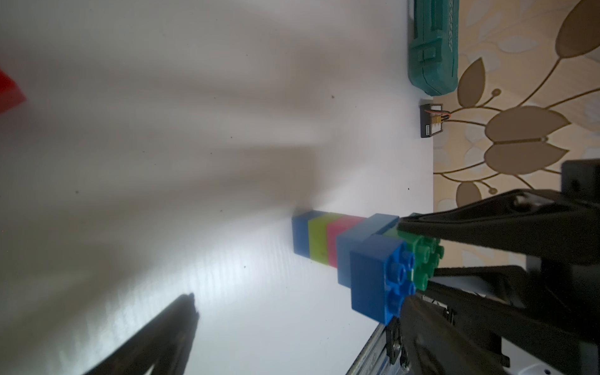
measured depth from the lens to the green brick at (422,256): 12.7 centimeters
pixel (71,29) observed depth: 8.6 centimeters
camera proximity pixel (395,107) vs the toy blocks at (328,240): The toy blocks at (328,240)
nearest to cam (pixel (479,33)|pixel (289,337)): Pixel (289,337)
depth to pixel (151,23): 10.5 centimeters
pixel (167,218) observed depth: 11.5 centimeters
